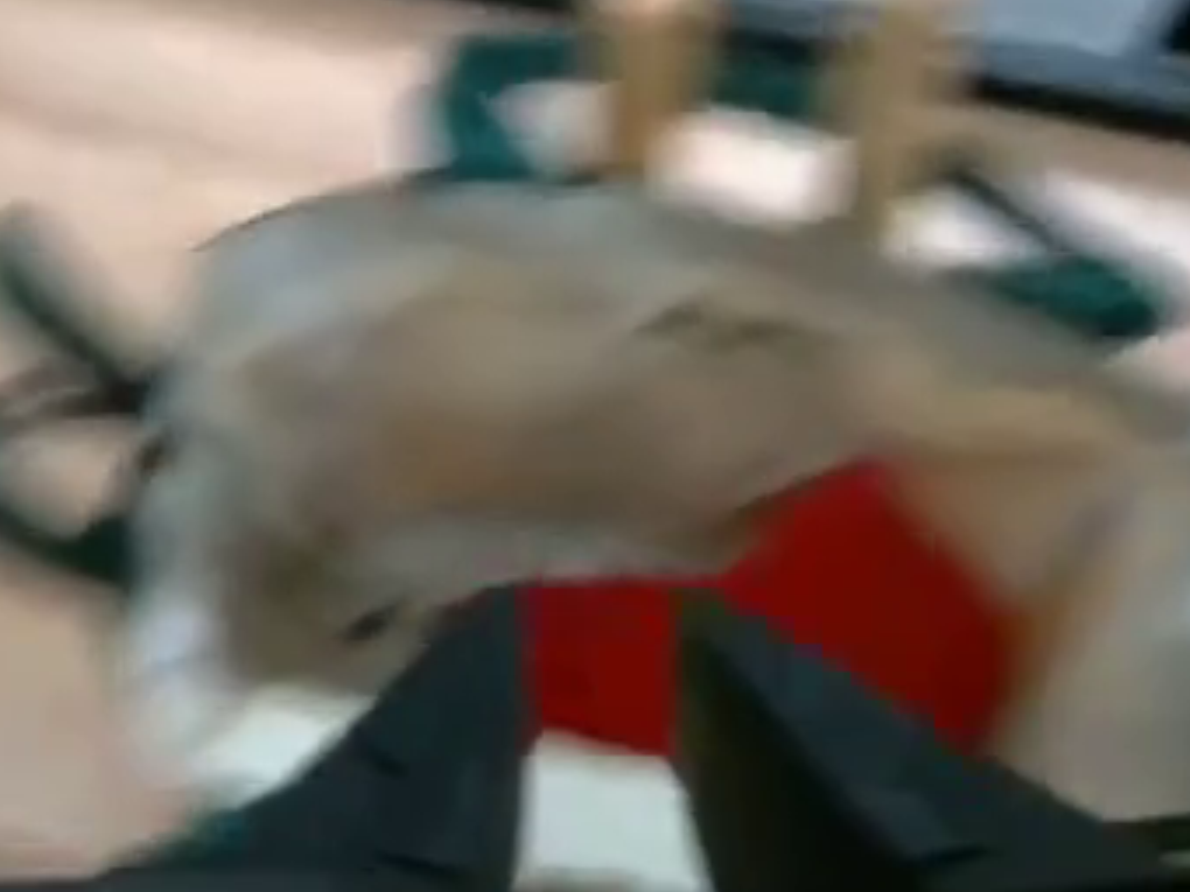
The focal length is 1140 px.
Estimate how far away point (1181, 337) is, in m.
0.367
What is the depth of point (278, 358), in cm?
21.8
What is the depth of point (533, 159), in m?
0.210
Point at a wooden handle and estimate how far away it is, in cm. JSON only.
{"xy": [894, 71], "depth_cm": 18.8}
